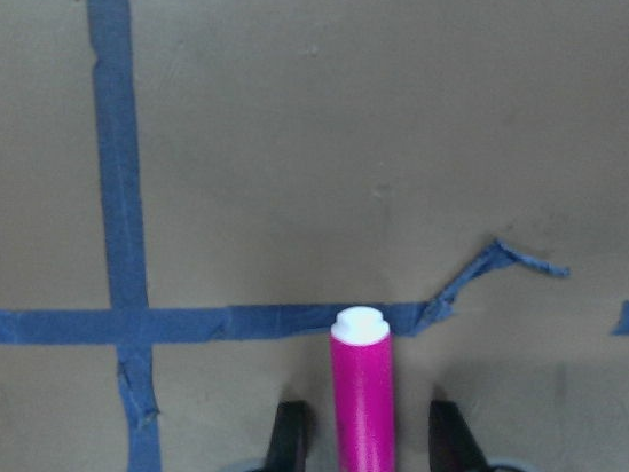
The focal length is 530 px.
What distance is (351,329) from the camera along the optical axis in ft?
0.442

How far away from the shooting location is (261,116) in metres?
0.135

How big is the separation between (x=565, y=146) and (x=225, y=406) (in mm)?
116

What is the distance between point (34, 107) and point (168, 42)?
38 mm

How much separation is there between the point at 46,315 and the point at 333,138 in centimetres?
9.1

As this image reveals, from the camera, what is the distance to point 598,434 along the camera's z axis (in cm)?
15.2

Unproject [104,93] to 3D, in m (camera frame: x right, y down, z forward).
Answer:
(-0.052, -0.036, 0.134)

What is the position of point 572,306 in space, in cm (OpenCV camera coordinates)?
(7.2, 2.0, 14.5)

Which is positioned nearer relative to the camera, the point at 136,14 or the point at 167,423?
the point at 136,14

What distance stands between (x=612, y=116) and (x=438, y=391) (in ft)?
0.287

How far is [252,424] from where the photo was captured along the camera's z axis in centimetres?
15.1

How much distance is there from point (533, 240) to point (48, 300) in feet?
0.431

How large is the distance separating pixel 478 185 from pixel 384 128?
0.029 meters

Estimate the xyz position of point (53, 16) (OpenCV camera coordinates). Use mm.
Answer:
(-64, -53, 131)

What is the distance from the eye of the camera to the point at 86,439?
15.2 cm

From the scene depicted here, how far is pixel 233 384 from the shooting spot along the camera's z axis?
0.489 ft

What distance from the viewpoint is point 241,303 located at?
145 mm

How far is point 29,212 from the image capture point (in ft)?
0.459

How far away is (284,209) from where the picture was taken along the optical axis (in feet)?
0.459
